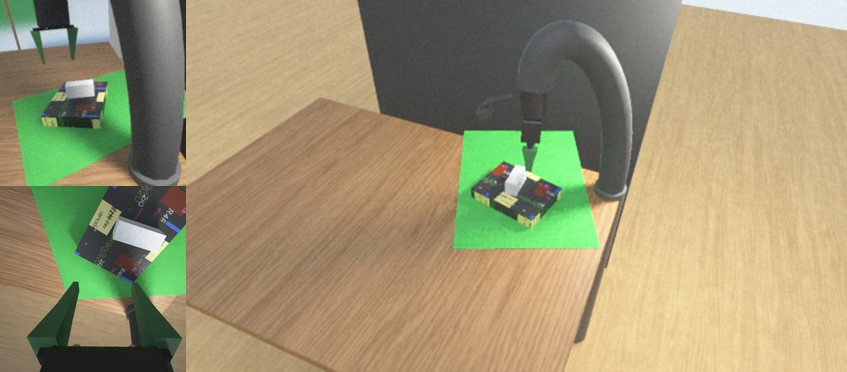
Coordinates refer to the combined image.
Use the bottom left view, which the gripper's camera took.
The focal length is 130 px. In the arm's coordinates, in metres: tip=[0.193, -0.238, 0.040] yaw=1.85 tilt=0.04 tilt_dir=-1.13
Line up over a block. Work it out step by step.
Block: pixel (138, 234)
Spot straight below the gripper: (108, 246)
Error right in the picture ≈ 0.048 m
Error up in the picture ≈ 0.038 m
Picture right, in the arm's axes = (cos(yaw), sin(yaw)) = (cos(1.85), sin(1.85)) = (-0.276, 0.961)
Picture up, in the arm's axes = (-sin(yaw), cos(yaw)) = (-0.961, -0.276)
Move = error right × picture right + error up × picture up = 0.048 × (-0.276, 0.961) + 0.038 × (-0.961, -0.276) = (-0.050, 0.036) m
Target = tip + move = (0.193, -0.238) + (-0.050, 0.036) = (0.143, -0.202) m
Length of the move = √((-0.050)² + 0.036²) = 0.062 m
Lined up before the move (within 0.02 m)? 0.062 ≥ 0.02, so no
